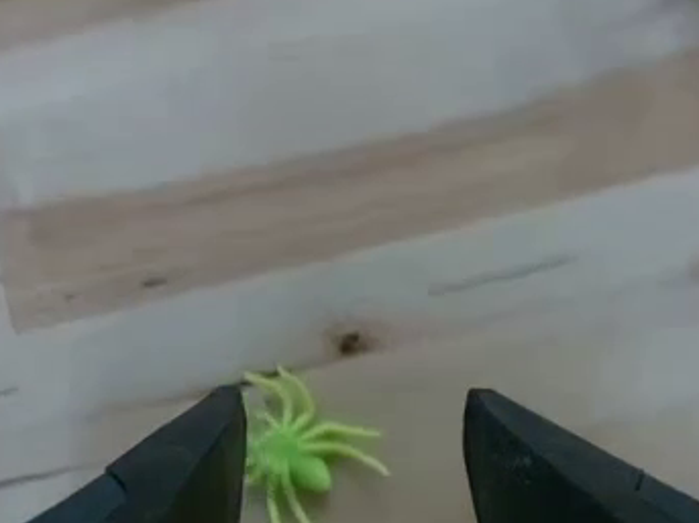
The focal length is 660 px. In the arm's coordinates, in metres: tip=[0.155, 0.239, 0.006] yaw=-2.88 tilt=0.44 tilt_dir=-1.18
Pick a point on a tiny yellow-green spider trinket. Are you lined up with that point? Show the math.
Tiny yellow-green spider trinket: pixel (294, 438)
Going straight down, the gripper lands at: (360, 416)
Error right in the picture ≈ -0.012 m
Error up in the picture ≈ -0.004 m
Picture right, in the arm's axes = (cos(yaw), sin(yaw)) = (cos(-2.88), sin(-2.88)) = (-0.966, -0.259)
Picture up, in the arm's axes = (-sin(yaw), cos(yaw)) = (0.259, -0.966)
Move = error right · picture right + error up · picture up = -0.012 · (-0.966, -0.259) + (-0.004) · (0.259, -0.966) = (0.011, 0.007) m
Goal = tip + move = (0.155, 0.239) + (0.011, 0.007) = (0.166, 0.246) m
Distance to move = √(0.011² + 0.007²) = 0.013 m
Lined up (within 0.02 m)? 0.013 < 0.02, so yes
